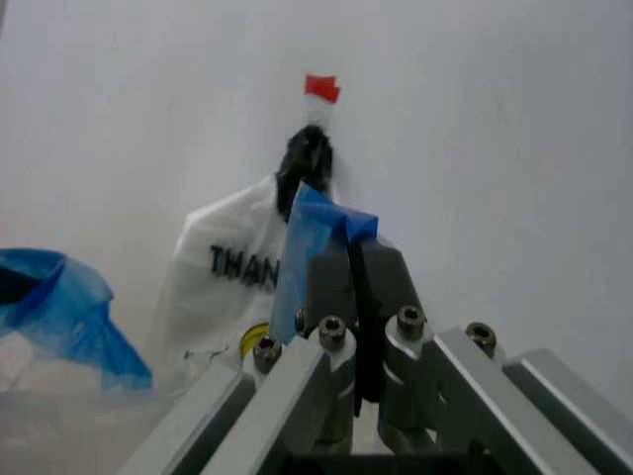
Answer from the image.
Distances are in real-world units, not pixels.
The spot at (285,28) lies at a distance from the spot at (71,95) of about 0.47 m.
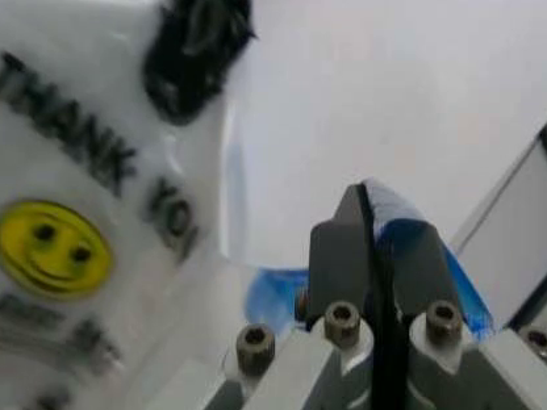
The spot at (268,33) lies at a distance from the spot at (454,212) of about 0.42 m.
